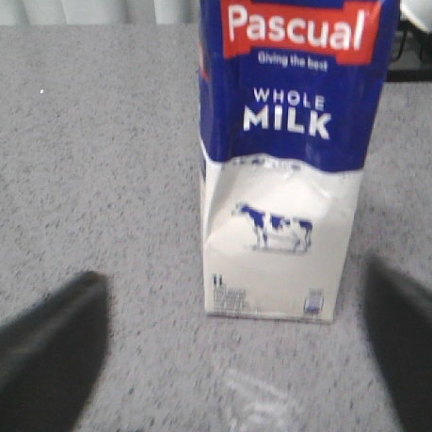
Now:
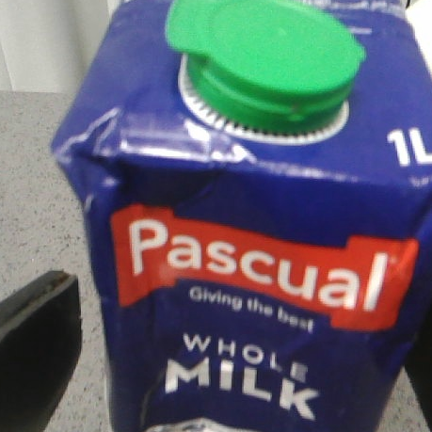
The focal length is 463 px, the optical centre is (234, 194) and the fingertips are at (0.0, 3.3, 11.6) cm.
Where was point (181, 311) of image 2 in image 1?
[253, 71]
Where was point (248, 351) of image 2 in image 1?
[290, 96]
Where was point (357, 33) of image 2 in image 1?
out of view
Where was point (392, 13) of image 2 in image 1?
out of view
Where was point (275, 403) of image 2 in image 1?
[306, 133]
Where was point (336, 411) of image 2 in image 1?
[342, 131]
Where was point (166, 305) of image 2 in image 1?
[245, 67]
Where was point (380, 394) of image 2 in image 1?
[368, 118]
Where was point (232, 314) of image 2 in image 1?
[282, 70]
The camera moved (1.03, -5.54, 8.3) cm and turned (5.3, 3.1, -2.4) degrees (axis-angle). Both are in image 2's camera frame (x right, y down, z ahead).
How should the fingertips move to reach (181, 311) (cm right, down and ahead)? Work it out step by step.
Same point in image 1: (253, 71)
Lens distortion: small
With the camera's turn undone = (253, 71) rotated by (-5.3, -3.1, 2.4) degrees = (232, 116)
Disparity in y = 116 − 311 = -195 px
Pixels from centre = 116 − 194 = -78 px
Depth = (focal length × move down − pixels from centre × move ahead) ÷ disparity = (463 × (-5.54) − (-78) × 8.3) ÷ (-195) = (-2565.02 − (-647.4)) ÷ (-195) = -1917.62 ÷ (-195) = 9.8 cm
Right of the camera = (x − centre x) × depth ÷ focal length = (181 − 234) × 9.8 ÷ 463 = -1.1 cm
Down from the camera = (y − centre y) × depth ÷ focal length = (311 − 194) × 9.8 ÷ 463 = 2.5 cm
From the fingertips = (right, down, depth) − fingertips = (-1.1, 2.5, 9.8) − (0.0, 3.3, 11.6) = (-1.1, -0.8, -1.8) cm
Between the fingers? maybe
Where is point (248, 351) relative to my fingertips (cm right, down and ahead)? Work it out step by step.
Same point in image 1: (290, 96)
Lens distortion: small
With the camera's turn undone = (290, 96) rotated by (-5.3, -3.1, 2.4) degrees = (267, 142)
Disparity in y = 142 − 351 = -209 px
Pixels from centre = 142 − 194 = -52 px
Depth = (focal length × move down − pixels from centre × move ahead) ÷ disparity = (463 × (-5.54) − (-52) × 8.3) ÷ (-209) = (-2565.02 − (-431.6)) ÷ (-209) = -2133.42 ÷ (-209) = 10.2 cm
Right of the camera = (x − centre x) × depth ÷ focal length = (248 − 234) × 10.2 ÷ 463 = 0.3 cm
Down from the camera = (y − centre y) × depth ÷ focal length = (351 − 194) × 10.2 ÷ 463 = 3.5 cm
From the fingertips = (right, down, depth) − fingertips = (0.3, 3.5, 10.2) − (0.0, 3.3, 11.6) = (0.3, 0.2, -1.4) cm
Between the fingers? yes
